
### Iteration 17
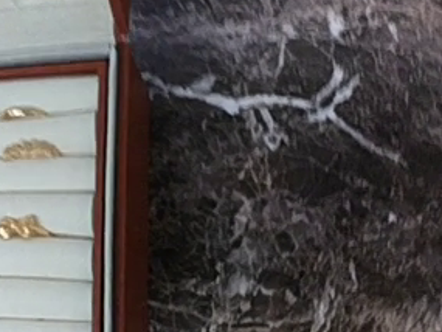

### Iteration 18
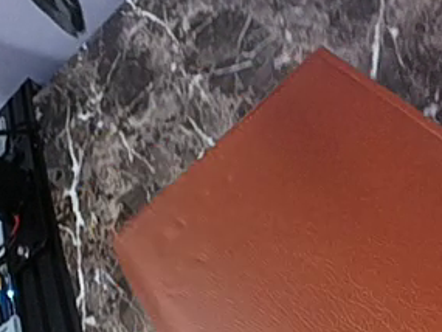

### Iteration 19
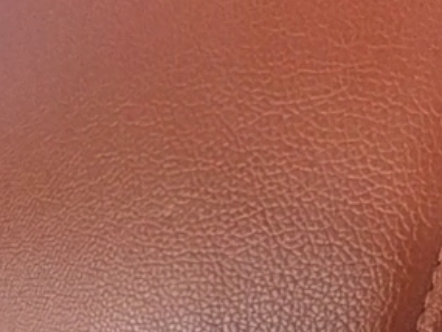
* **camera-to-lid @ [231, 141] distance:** 0.11 meters.
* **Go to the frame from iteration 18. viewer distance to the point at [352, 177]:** 0.25 meters.
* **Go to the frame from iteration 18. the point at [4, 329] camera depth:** 0.50 meters.
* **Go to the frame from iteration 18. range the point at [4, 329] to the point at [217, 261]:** 0.34 meters.
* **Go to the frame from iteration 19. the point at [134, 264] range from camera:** 0.12 meters.
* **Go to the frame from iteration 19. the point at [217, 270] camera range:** 0.10 meters.
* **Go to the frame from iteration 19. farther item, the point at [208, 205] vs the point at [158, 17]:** The point at [158, 17].
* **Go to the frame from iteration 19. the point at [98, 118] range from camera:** 0.14 meters.
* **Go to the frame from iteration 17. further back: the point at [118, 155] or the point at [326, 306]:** The point at [326, 306].
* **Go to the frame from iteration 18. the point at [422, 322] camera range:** 0.20 meters.
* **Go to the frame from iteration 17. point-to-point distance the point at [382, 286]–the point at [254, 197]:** 0.07 meters.
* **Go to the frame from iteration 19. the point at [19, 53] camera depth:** 0.17 meters.
